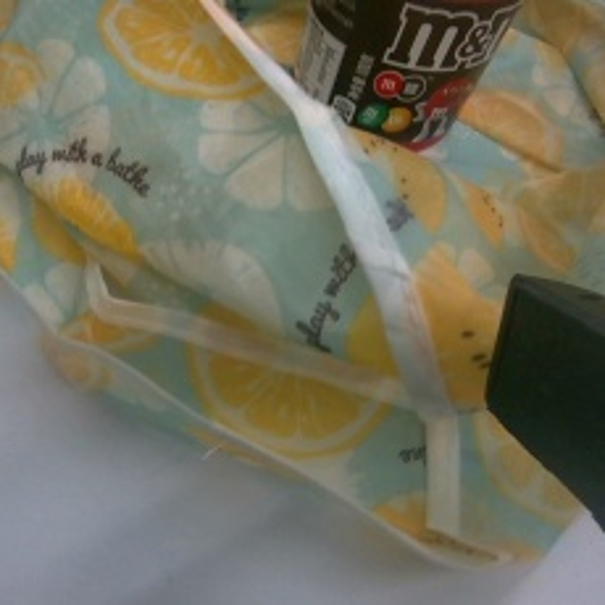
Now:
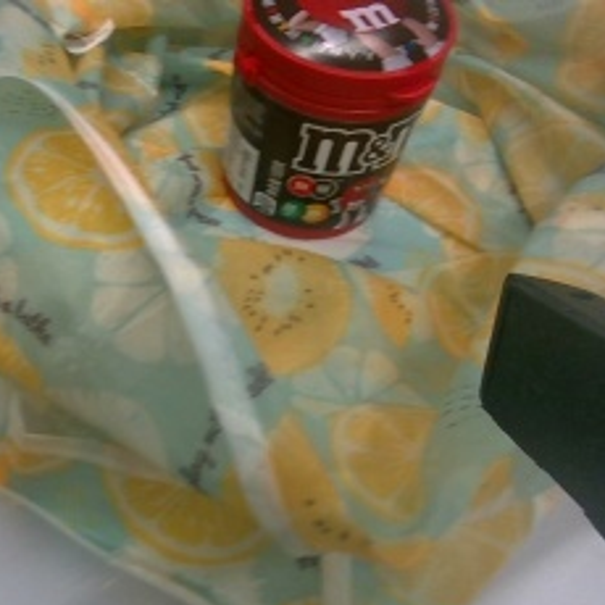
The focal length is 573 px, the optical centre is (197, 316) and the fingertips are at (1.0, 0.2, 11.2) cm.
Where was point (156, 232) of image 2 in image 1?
[275, 74]
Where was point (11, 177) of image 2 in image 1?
[104, 28]
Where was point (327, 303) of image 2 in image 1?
[422, 196]
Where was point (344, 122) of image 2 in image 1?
[446, 3]
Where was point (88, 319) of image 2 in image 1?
[194, 165]
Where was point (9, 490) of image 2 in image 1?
[87, 367]
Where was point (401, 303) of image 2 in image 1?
[493, 207]
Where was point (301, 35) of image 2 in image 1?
out of view
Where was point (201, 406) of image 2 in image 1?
[322, 255]
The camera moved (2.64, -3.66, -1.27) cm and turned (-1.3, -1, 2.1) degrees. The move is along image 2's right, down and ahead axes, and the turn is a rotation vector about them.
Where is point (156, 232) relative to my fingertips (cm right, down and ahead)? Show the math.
Same point in image 1: (275, 74)
Lens distortion: small
Without the rotation = (275, 74) rotated by (1.3, 1, -2.1) degrees = (277, 55)
Shift in y = 55 - 232 = -177 px
Pixels from centre = 55 - 316 = -261 px
Depth = (focal length * move down - pixels from centre * move ahead) / shift = (573 * (-3.66) - (-261) * (-1.27)) / (-177) = (-2097.18 - 331.47) / (-177) = -2428.65 / (-177) = 13.7 cm
Right of the camera = (x - centre x) * depth / focal length = (156 - 197) * 13.7 / 573 = -1.0 cm
Down from the camera = (y - centre y) * depth / focal length = (232 - 316) * 13.7 / 573 = -2.0 cm
Offset = (right, down, depth) - fingertips = (-1.0, -2.0, 13.7) - (1.0, 0.2, 11.2) = (-2.0, -2.2, 2.5) cm
Between the fingers? no
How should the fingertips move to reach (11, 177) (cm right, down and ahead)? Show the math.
Same point in image 1: (104, 28)
Lens distortion: small
Without the rotation = (104, 28) rotated by (1.3, 1, -2.1) degrees = (102, 16)
Shift in y = 16 - 177 = -161 px
Pixels from centre = 16 - 316 = -300 px
Depth = (focal length * move down - pixels from centre * move ahead) / shift = (573 * (-3.66) - (-300) * (-1.27)) / (-161) = (-2097.18 - 381) / (-161) = -2478.18 / (-161) = 15.4 cm
Right of the camera = (x - centre x) * depth / focal length = (11 - 197) * 15.4 / 573 = -5.0 cm
Down from the camera = (y - centre y) * depth / focal length = (177 - 316) * 15.4 / 573 = -3.7 cm
Offset = (right, down, depth) - fingertips = (-5.0, -3.7, 15.4) - (1.0, 0.2, 11.2) = (-6.0, -3.9, 4.2) cm
Between the fingers? no
